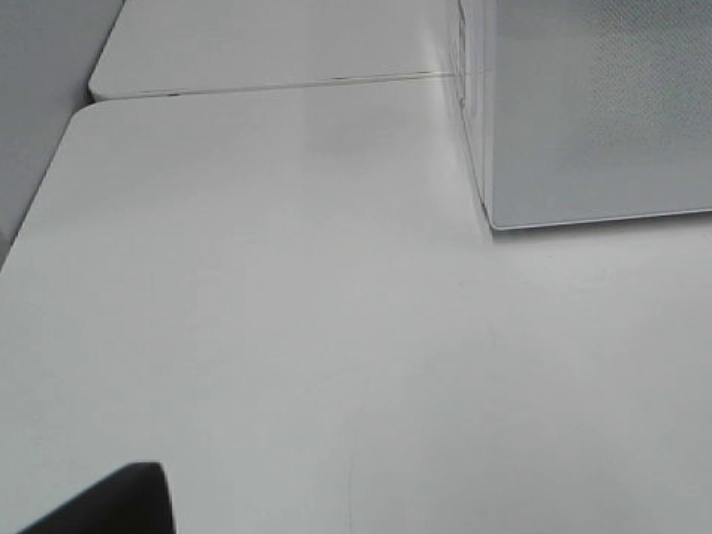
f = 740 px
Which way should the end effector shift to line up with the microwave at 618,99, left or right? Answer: right
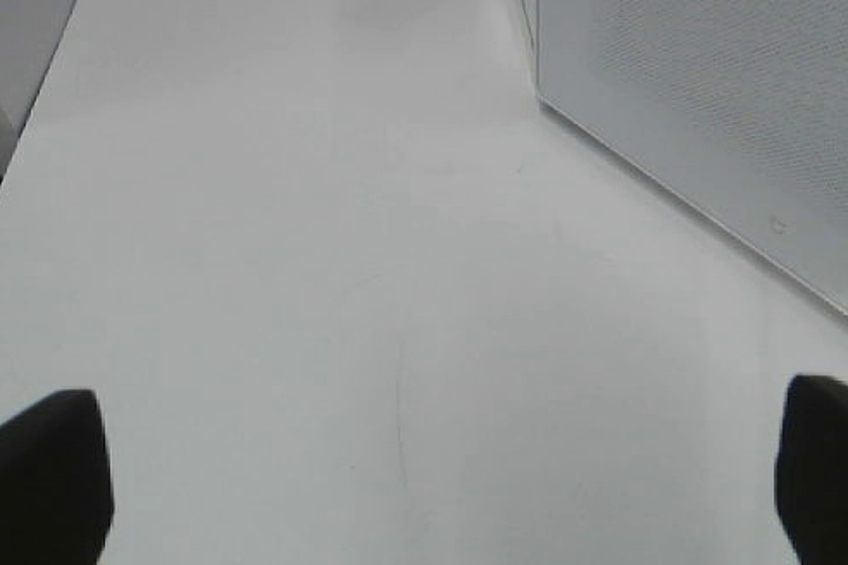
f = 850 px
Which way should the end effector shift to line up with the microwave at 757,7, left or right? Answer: right
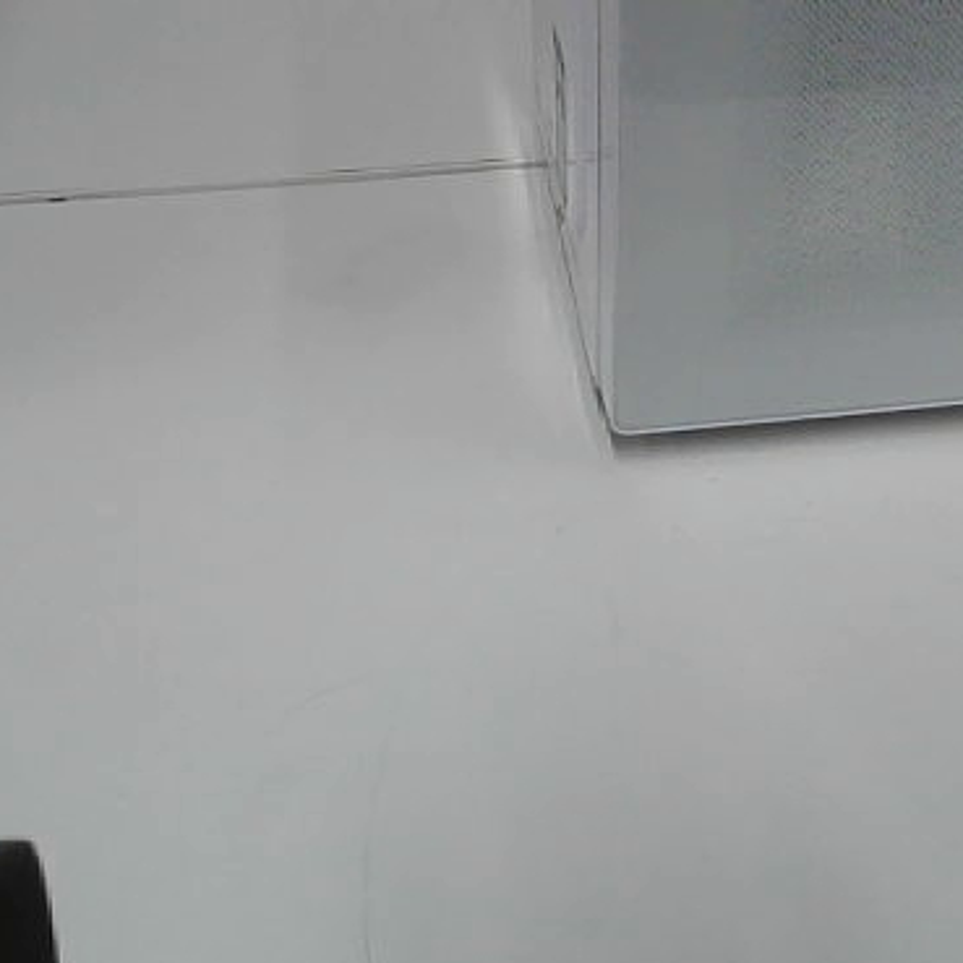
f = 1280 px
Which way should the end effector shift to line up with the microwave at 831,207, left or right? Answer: right
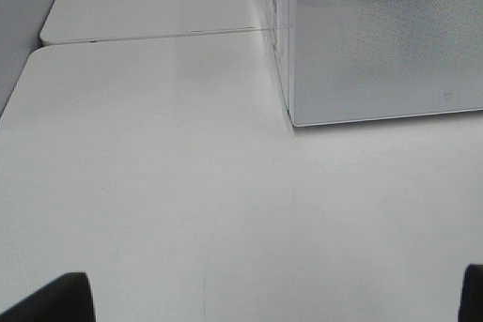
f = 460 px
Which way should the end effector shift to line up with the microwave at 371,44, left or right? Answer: right
